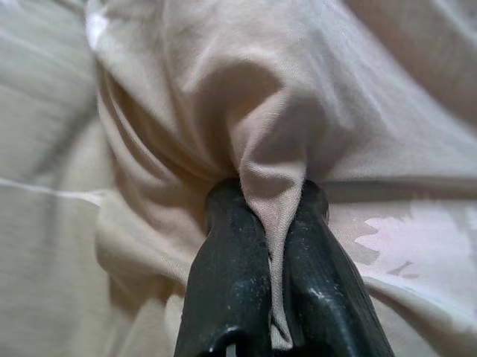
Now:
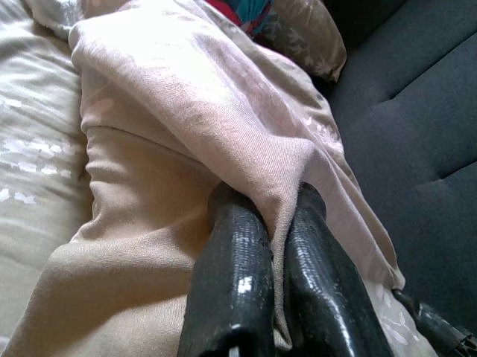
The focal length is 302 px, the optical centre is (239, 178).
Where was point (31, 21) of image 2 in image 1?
out of view
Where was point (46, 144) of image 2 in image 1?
out of view
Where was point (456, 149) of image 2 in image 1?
out of view
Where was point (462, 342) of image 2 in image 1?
out of view
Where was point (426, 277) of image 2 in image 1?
out of view
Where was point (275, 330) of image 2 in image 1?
on the gripper
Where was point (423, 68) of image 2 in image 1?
out of view
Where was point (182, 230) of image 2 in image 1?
moved
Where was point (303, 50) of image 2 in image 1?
out of view
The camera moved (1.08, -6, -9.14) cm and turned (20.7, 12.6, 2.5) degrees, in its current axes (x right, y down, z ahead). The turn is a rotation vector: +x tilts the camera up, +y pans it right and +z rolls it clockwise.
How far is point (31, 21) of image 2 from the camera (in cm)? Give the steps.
In image 1: out of view, so can't triangulate
Depth ≈ 35.6 cm
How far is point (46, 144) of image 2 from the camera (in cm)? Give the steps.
In image 1: out of view, so can't triangulate
Depth ≈ 27.9 cm
